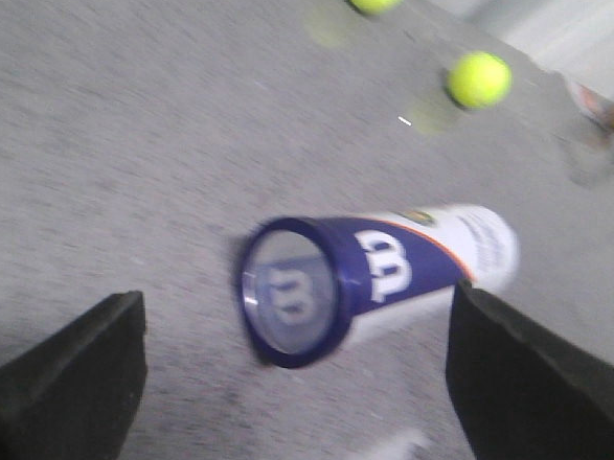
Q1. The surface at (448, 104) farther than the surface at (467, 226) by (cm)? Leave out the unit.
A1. 27.9

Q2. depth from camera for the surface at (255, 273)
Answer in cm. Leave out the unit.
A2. 28.1

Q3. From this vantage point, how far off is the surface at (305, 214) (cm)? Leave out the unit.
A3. 35.7

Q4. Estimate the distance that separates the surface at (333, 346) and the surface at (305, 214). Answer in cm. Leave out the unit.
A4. 14.0

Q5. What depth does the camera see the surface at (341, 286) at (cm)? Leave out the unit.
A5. 22.7

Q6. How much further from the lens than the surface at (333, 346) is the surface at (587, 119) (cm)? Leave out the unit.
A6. 82.9

